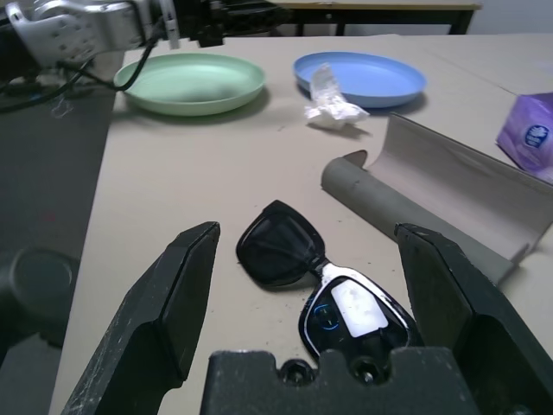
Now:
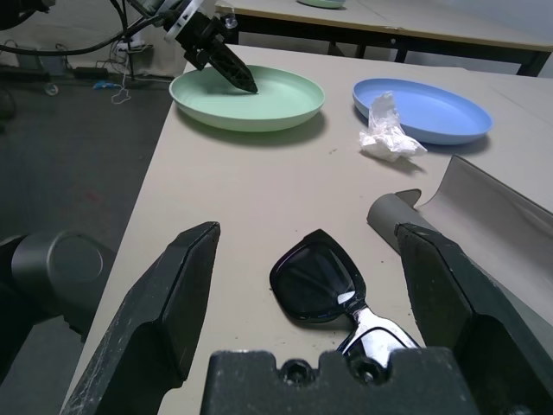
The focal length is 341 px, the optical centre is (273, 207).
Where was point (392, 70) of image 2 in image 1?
[329, 44]
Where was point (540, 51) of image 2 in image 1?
[464, 10]
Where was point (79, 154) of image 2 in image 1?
[27, 175]
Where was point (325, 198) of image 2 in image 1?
[279, 172]
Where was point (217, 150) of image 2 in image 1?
[168, 143]
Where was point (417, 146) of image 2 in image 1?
[359, 111]
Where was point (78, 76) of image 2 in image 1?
[8, 93]
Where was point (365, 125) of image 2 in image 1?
[308, 98]
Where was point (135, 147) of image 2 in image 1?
[86, 159]
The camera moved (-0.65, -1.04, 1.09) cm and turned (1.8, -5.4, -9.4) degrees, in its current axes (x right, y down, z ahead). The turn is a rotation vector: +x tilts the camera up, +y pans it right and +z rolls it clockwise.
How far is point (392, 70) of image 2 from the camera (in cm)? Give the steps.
Match in image 1: (329, 44)
Lens distortion: small
With the camera's turn undone = (329, 44) rotated by (-1.8, 5.4, 9.4) degrees = (387, 67)
Disparity in x = 387 - 392 = -5 px, too small to triangulate
Depth by eye ≈ 66.5 cm
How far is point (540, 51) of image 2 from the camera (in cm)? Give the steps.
Match in image 1: (464, 10)
Lens distortion: small
With the camera's turn undone = (464, 10) rotated by (-1.8, 5.4, 9.4) degrees = (536, 50)
Disparity in x = 536 - 540 = -4 px, too small to triangulate
Depth by eye ≈ 115.1 cm
